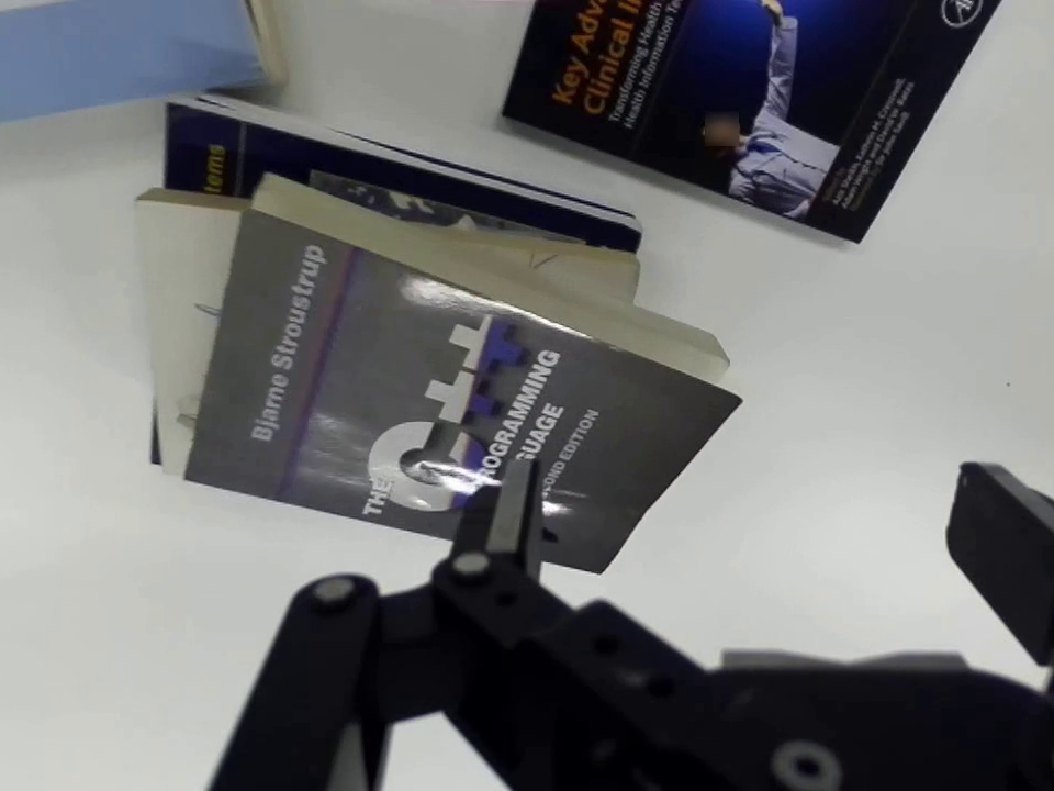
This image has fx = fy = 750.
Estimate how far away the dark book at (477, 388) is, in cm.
34.7
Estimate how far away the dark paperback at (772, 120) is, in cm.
42.0
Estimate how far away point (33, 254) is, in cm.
41.2
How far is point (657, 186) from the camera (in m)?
0.437
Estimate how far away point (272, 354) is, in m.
0.339
